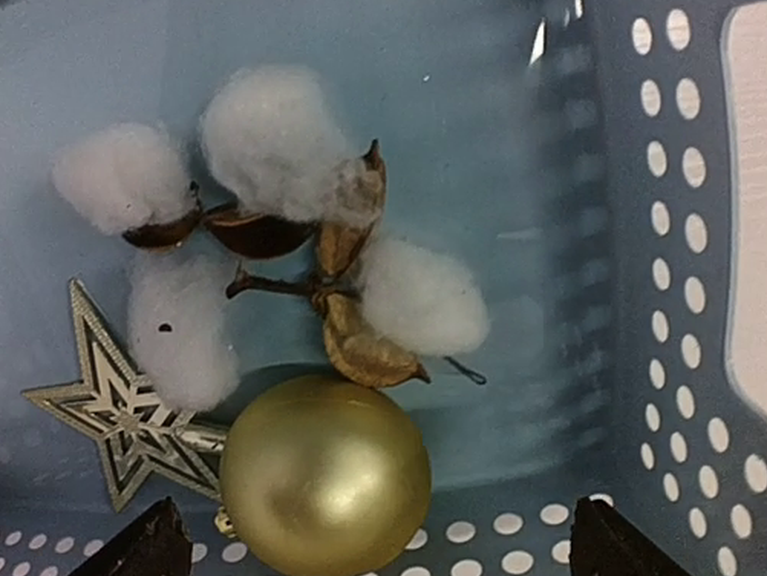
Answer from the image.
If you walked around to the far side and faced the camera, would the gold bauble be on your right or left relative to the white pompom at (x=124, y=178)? left
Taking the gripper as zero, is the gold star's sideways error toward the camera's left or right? left
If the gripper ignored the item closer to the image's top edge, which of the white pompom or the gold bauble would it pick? the gold bauble
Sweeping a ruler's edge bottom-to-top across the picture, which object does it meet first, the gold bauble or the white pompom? the gold bauble
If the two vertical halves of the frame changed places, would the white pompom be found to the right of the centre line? yes
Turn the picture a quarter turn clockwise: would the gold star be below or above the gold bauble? above
